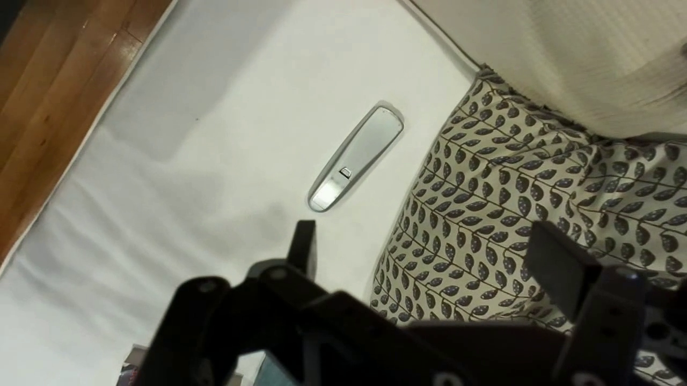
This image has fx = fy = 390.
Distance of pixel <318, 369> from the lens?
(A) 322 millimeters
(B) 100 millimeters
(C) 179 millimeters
(B)
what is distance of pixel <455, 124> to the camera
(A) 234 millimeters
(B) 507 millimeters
(B)
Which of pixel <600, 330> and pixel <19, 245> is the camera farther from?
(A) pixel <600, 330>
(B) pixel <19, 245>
(B)
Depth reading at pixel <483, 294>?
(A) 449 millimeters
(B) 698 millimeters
(A)
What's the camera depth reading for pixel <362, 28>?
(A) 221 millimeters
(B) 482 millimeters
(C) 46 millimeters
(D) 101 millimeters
(B)
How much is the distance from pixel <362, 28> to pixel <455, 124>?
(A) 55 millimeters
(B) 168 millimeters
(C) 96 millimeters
(B)
